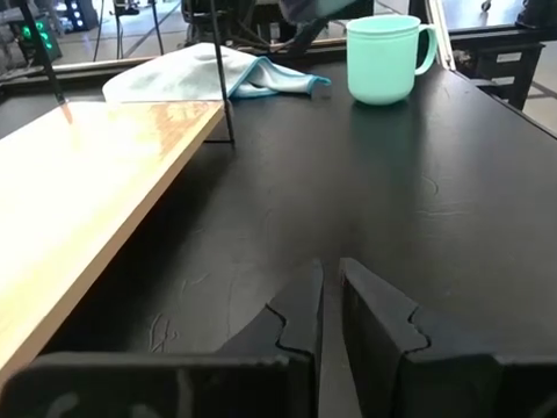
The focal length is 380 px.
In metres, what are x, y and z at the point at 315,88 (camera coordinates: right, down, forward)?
(0.054, -0.178, 0.556)

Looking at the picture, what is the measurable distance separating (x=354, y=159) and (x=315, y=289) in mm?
314

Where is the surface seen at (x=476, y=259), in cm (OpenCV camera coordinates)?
(13.8, 3.5, 25.4)

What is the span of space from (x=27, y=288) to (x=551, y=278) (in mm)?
318

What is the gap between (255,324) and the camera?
6.8 centimetres

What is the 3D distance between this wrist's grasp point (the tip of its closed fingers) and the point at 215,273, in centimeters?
16.9

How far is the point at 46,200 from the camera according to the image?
0.29 metres

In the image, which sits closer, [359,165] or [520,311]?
[520,311]

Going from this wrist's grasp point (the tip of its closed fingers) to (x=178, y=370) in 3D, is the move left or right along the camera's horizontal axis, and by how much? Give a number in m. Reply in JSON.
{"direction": "left", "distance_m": 0.025}

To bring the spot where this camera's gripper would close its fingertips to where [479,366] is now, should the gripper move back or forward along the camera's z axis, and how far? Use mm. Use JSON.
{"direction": "back", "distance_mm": 72}

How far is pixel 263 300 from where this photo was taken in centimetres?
24.2

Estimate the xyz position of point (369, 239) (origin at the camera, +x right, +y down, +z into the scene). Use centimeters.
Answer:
(6.9, 2.3, 27.9)

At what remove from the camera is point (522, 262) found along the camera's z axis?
24.7cm

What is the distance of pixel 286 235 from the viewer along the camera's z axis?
29.3 centimetres

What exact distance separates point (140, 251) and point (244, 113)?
10.58 inches

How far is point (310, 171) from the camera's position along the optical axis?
36.8 cm

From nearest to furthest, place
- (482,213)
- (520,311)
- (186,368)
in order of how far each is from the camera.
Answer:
(186,368)
(520,311)
(482,213)

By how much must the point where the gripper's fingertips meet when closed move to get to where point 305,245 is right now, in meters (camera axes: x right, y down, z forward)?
(0.005, 0.007, 0.172)

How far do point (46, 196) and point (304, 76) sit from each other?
1.273 feet

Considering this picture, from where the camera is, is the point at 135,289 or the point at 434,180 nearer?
the point at 135,289

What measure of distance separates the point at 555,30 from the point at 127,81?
742 millimetres

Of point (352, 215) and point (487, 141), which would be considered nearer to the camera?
point (352, 215)

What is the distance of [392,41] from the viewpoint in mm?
438

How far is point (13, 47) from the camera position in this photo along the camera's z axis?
4183 mm

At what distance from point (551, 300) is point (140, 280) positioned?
0.878ft

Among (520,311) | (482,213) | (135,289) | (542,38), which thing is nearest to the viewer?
(520,311)

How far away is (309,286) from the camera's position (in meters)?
0.09
